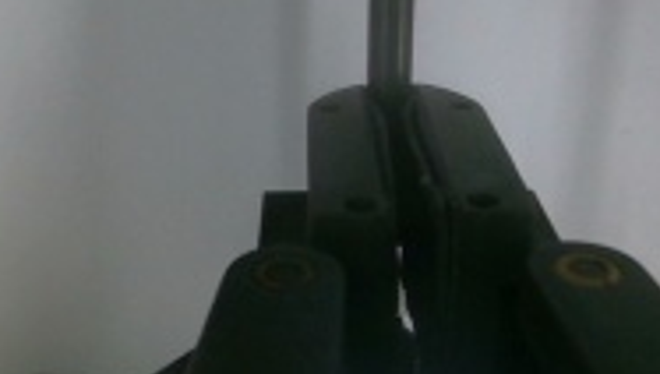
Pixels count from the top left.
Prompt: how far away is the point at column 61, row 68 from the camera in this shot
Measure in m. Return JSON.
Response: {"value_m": 0.178}

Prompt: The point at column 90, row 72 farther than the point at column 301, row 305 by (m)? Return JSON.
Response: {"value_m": 0.114}

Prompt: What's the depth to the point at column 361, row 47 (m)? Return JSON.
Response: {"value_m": 0.172}

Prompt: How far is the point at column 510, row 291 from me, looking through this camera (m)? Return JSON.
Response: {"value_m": 0.073}

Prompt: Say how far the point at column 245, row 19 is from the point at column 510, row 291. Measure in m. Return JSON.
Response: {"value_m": 0.116}

